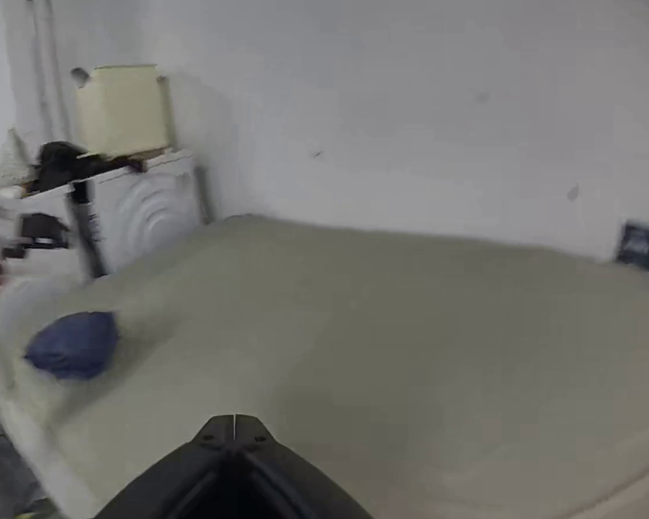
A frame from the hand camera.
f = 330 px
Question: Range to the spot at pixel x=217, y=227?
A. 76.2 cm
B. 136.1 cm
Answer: B. 136.1 cm

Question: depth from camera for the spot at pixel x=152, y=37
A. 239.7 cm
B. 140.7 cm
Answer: B. 140.7 cm

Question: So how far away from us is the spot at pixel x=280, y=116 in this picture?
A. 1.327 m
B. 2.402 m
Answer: A. 1.327 m

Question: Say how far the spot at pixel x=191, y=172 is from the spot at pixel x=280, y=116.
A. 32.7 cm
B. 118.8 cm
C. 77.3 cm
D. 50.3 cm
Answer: D. 50.3 cm

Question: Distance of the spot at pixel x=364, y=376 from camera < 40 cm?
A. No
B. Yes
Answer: A. No

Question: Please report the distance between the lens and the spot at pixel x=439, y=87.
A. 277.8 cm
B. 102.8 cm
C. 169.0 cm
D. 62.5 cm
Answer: B. 102.8 cm

